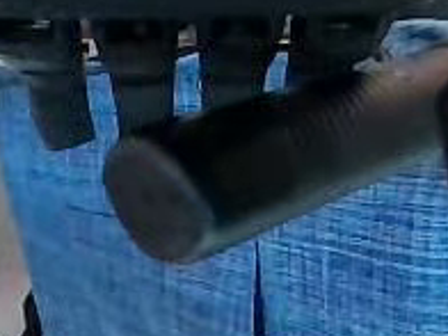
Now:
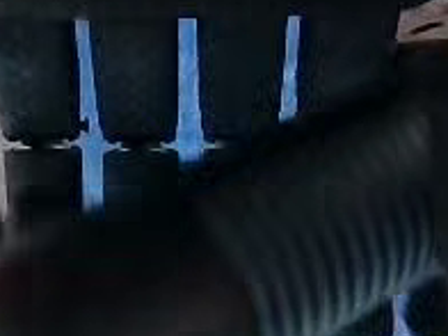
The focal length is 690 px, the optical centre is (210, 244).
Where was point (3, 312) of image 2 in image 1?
moved
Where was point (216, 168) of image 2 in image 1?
moved
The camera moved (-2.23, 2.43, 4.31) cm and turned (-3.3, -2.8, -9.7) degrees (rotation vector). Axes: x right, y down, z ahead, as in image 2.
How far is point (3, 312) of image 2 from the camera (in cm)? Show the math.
Match in image 1: it moved, so can't triangulate
Estimated depth ≈ 8.4 cm
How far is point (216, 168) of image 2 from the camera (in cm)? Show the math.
Match in image 1: it moved, so can't triangulate
Estimated depth ≈ 9.4 cm
